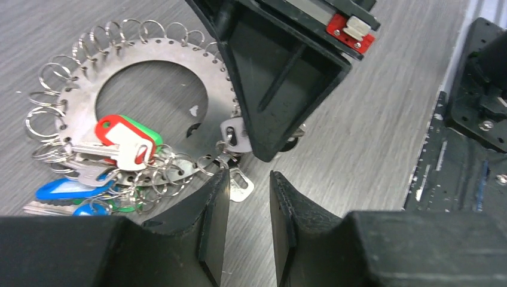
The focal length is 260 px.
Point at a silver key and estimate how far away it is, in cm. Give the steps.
Position in the image: (240, 192)
Endpoints: (241, 171), (242, 200)
Size in the image = √((242 - 241)² + (200 - 171)²) = 29 px
Real size ≈ 2.2 cm
Distance = focal length × real size / size in the image = 260 × 2.2 / 29 = 19.7 cm
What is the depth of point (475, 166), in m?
0.248
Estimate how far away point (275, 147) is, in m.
0.160
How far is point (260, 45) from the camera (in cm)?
13.0
